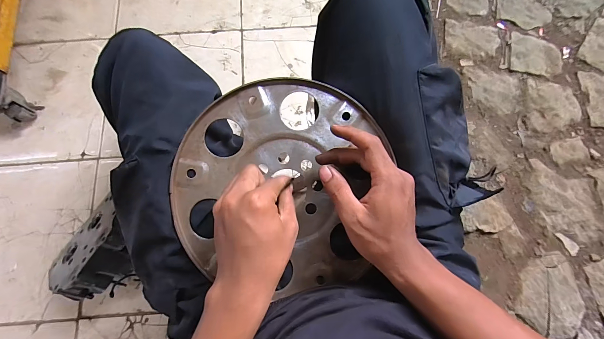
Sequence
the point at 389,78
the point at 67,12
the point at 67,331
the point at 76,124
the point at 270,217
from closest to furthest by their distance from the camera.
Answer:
the point at 270,217
the point at 389,78
the point at 67,331
the point at 76,124
the point at 67,12

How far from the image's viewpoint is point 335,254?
346mm

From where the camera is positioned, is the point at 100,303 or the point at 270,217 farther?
the point at 100,303

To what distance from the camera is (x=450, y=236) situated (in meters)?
0.357

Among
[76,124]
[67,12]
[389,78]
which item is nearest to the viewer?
[389,78]

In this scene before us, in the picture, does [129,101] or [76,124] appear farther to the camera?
[76,124]

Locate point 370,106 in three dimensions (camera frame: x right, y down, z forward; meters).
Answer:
(0.082, -0.076, 0.346)

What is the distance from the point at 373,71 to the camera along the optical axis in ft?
1.108

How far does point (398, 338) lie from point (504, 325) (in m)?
0.106

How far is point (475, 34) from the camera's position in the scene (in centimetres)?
89.4

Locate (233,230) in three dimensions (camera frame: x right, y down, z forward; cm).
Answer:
(-6.4, 5.6, 26.6)

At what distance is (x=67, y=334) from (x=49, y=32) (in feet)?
2.909

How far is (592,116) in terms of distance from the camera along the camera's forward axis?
0.830 meters

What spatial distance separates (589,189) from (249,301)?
3.155ft

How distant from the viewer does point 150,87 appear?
1.120ft

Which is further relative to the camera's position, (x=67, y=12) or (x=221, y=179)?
(x=67, y=12)

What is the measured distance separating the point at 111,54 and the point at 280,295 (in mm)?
353

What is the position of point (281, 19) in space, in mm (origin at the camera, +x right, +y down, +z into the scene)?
(-64, -478, 913)

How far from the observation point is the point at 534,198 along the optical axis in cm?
77.3

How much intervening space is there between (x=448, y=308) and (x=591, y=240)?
2.518ft

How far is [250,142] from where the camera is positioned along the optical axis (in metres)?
0.350

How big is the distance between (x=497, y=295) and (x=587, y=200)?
363mm

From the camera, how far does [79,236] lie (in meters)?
0.669
